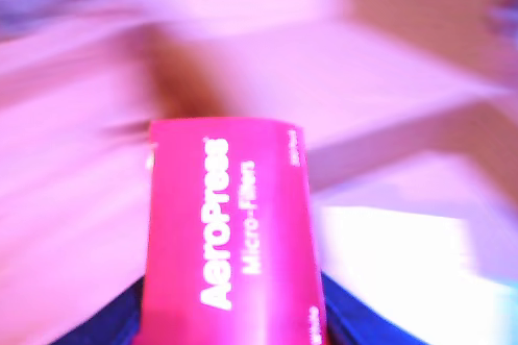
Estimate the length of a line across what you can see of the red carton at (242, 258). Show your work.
Real size: about 3.6 cm
Endpoints: (146, 268), (315, 251)
Apparent size = sqrt((315 - 146)^2 + (268 - 251)^2) = 170 px
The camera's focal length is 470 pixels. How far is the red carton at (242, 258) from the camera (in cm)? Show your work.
Distance from the camera = focal length * real size / apparent size = 470 * 3.6 / 170 = 10.0 cm
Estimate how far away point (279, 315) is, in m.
0.088
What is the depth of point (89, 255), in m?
0.318
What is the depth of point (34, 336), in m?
0.280
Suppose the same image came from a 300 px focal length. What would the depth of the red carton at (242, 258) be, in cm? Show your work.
Distance from the camera = focal length * real size / apparent size = 300 * 3.6 / 170 = 6.4 cm
